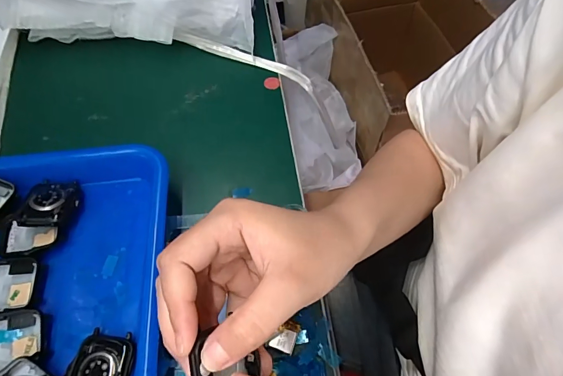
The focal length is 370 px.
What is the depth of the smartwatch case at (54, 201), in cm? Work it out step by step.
Edge pixels: (22, 204), (79, 204)
True span ≈ 4.4 cm
Span in pixels = 79 - 22 = 57 px
Depth = focal length · true span / span in pixels = 370 · 4.4 / 57 = 28.6 cm
